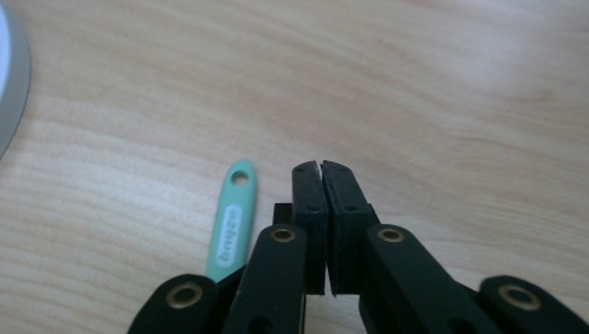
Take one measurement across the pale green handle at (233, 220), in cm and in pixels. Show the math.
Real size ≈ 1.5 cm
Edge pixels: (215, 217), (252, 224)
Size in the image = √((252 − 215)² + (224 − 217)²) = 38 px
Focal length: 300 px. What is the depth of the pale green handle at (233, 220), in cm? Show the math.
Distance = focal length × real size / size in the image = 300 × 1.5 / 38 = 11.8 cm
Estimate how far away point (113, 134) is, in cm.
14.1
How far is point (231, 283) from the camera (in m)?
0.06
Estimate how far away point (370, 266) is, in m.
0.07
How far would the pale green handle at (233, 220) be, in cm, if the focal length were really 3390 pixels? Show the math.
Distance = focal length × real size / size in the image = 3390 × 1.5 / 38 = 133.8 cm
